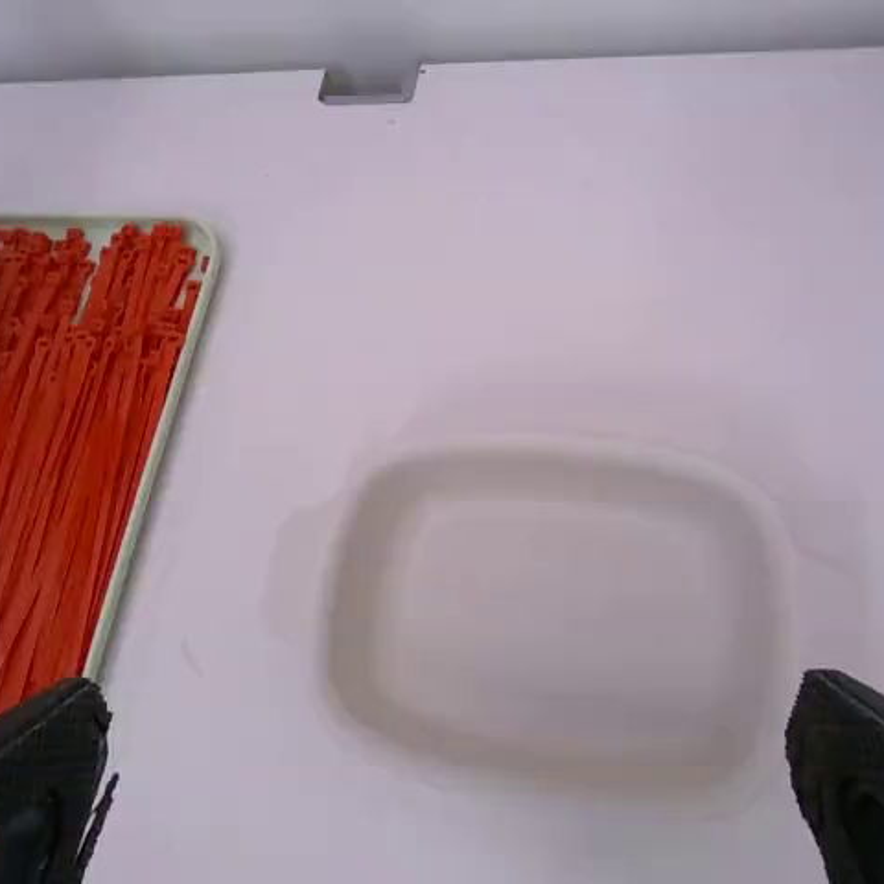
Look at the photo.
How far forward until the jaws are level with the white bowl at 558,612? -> ~0.189 m.
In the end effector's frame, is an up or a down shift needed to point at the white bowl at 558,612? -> Down.
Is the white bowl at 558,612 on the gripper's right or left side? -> Right.
